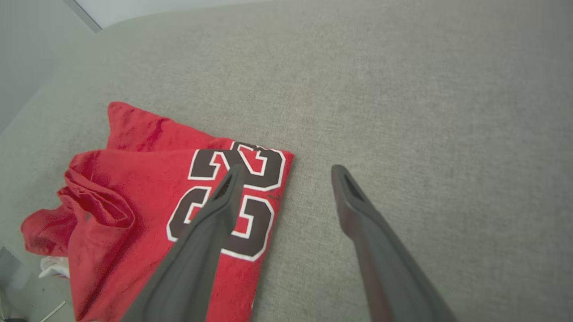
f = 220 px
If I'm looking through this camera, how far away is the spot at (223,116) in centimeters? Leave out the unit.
23.9

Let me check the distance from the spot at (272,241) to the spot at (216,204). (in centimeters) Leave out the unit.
10.3

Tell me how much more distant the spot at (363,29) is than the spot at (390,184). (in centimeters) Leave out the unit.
9.6

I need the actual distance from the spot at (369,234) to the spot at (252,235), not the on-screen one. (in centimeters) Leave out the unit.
10.4

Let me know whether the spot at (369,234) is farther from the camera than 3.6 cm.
yep

